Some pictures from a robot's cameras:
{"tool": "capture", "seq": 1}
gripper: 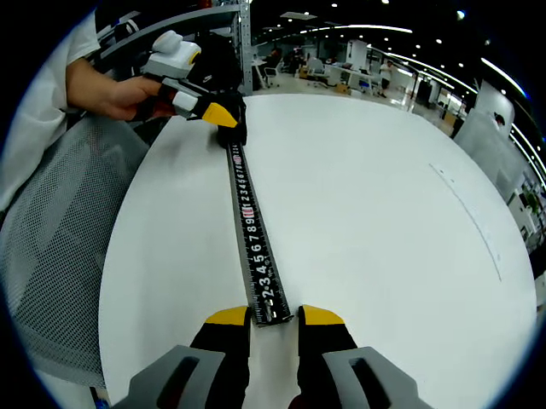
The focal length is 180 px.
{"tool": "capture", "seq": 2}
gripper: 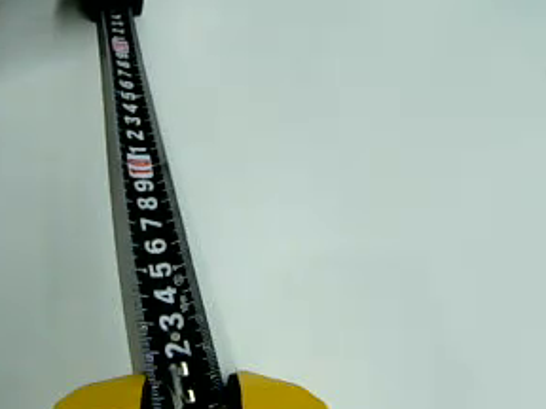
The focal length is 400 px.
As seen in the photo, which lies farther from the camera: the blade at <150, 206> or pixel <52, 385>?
The blade at <150, 206>
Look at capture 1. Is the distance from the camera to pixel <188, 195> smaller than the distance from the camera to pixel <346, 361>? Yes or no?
No
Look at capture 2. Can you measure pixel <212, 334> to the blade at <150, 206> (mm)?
About 58 millimetres
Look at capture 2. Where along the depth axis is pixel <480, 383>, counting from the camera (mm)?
About 140 millimetres
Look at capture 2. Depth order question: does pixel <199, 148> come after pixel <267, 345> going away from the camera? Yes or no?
Yes
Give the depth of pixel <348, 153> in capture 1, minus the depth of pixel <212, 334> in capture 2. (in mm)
130 millimetres
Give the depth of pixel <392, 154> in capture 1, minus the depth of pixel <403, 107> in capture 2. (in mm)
42 millimetres
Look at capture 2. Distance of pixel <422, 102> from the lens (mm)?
About 233 millimetres
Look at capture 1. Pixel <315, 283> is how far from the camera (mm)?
About 135 millimetres
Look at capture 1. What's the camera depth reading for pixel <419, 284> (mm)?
About 125 millimetres
